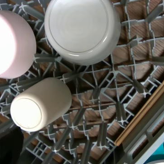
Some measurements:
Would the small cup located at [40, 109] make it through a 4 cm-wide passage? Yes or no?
No.
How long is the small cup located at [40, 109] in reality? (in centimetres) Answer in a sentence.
Measured end to end, the small cup located at [40, 109] is approximately 10.4 cm.
